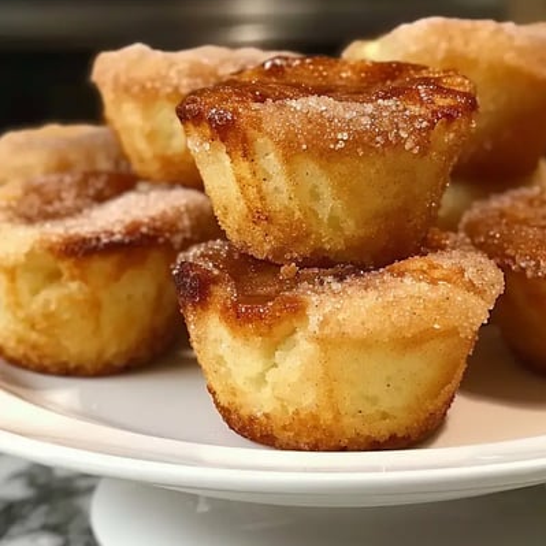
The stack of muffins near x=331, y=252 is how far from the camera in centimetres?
30.1 centimeters
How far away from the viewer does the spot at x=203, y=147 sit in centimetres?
30.5 centimeters
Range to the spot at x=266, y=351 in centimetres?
29.3 centimeters
